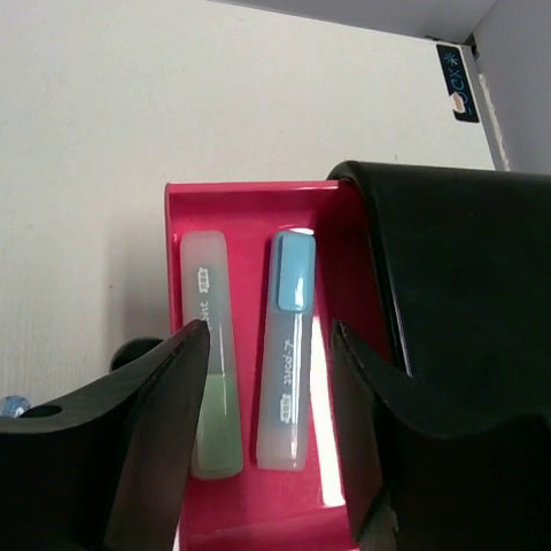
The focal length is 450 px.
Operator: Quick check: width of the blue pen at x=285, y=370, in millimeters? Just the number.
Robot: 21
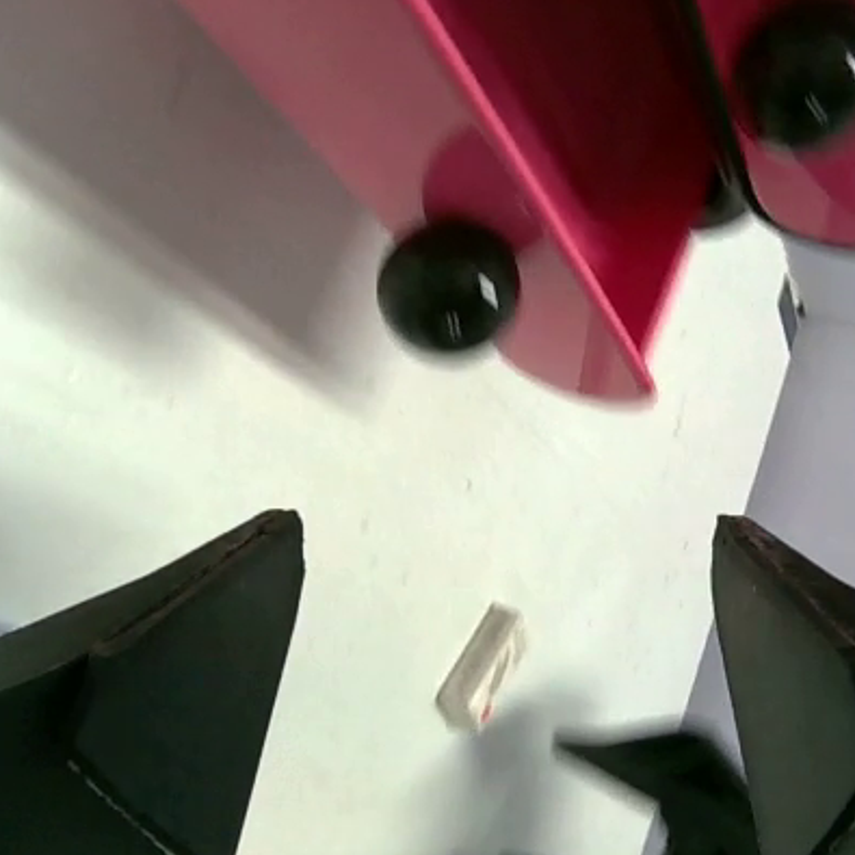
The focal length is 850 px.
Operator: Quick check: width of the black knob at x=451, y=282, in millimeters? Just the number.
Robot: 29
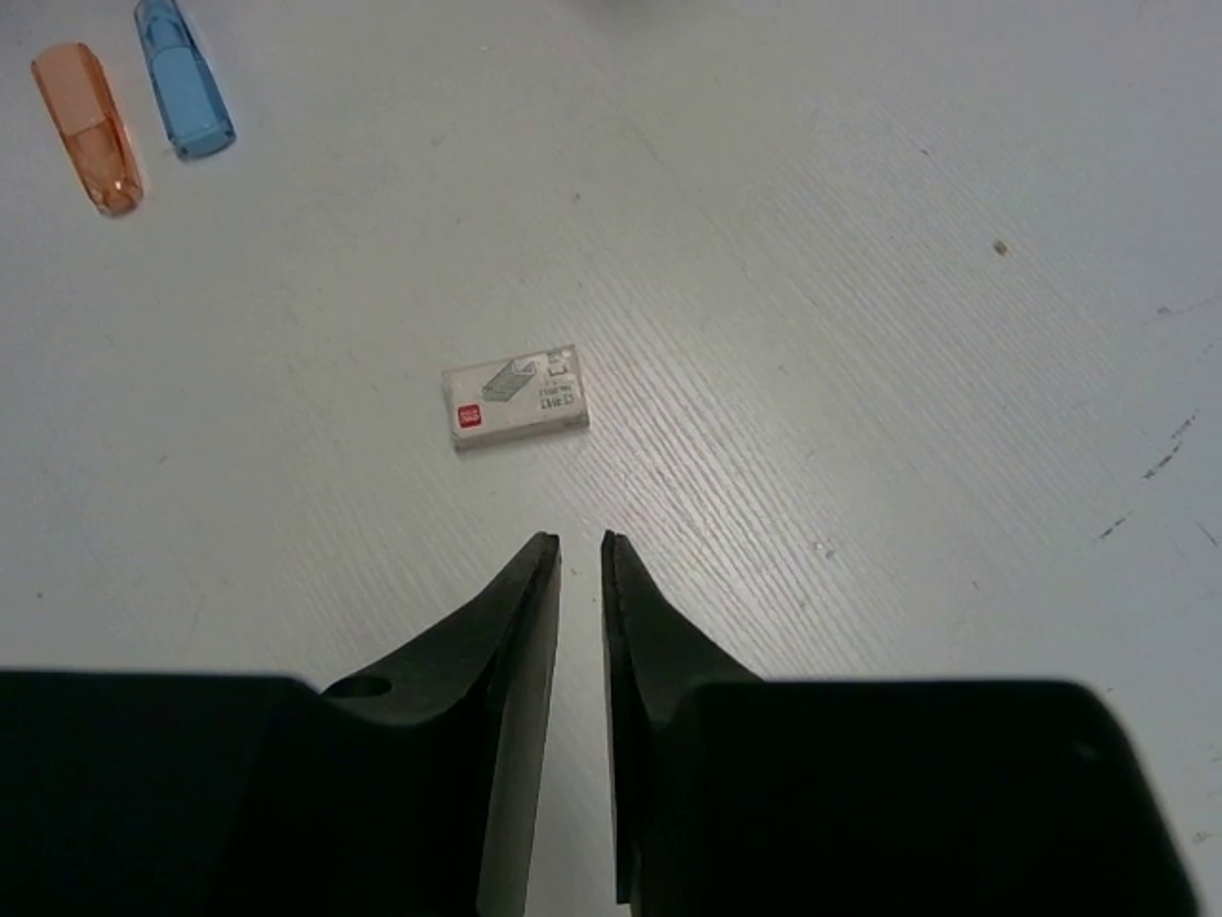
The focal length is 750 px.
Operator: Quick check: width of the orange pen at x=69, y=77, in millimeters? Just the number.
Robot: 25
